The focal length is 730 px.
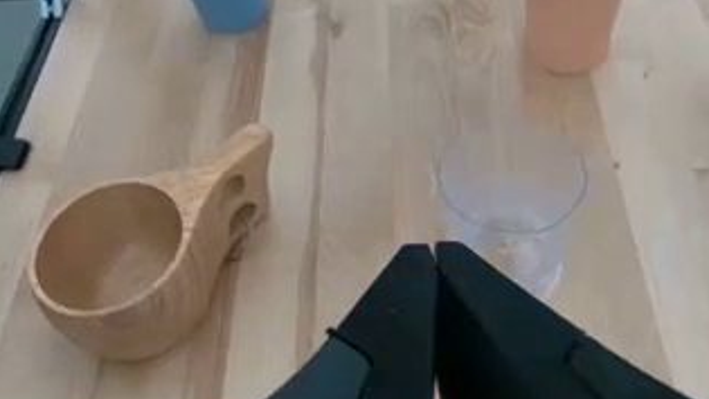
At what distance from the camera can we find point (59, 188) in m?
0.50

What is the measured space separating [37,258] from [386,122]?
0.769ft

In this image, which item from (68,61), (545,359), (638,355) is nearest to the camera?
(545,359)

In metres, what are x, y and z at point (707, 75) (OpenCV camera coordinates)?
(0.241, -0.085, 0.487)

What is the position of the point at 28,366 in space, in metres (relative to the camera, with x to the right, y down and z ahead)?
(-0.185, 0.094, 0.419)

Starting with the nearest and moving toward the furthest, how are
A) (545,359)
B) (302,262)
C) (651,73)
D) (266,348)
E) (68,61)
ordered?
1. (545,359)
2. (266,348)
3. (302,262)
4. (651,73)
5. (68,61)

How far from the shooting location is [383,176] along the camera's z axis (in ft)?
1.54

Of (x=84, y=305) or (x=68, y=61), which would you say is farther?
(x=68, y=61)

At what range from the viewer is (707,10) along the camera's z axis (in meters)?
0.53

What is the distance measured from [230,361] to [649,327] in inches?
8.92

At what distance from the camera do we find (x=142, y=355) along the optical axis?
40.2cm

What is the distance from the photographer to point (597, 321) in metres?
0.40

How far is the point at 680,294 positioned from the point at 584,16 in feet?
0.60

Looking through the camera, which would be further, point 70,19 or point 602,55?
point 70,19

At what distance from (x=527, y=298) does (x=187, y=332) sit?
1.149ft

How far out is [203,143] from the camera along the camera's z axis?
0.51 metres

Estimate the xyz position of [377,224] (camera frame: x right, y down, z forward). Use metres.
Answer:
(0.014, 0.015, 0.449)

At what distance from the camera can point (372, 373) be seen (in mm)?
67

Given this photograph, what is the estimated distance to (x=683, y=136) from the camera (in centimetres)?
46.1

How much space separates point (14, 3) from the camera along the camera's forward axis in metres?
2.07

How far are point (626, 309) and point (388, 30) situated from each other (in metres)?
0.27

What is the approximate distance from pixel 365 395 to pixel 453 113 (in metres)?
0.44
